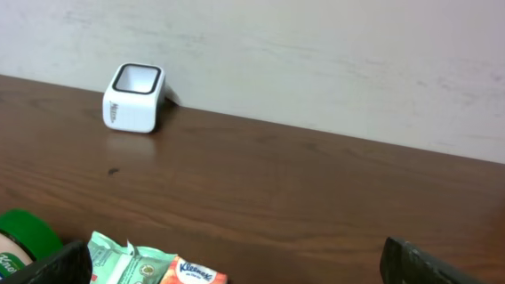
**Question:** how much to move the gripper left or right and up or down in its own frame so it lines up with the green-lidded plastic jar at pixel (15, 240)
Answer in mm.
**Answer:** left 161mm, down 72mm

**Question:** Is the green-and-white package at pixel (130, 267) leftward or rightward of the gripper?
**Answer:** left

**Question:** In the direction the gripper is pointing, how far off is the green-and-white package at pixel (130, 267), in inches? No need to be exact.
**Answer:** about 4in

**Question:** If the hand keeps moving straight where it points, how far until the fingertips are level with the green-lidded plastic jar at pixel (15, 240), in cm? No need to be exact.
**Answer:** about 10cm

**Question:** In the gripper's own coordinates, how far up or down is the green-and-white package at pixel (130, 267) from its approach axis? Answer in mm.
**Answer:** down 107mm

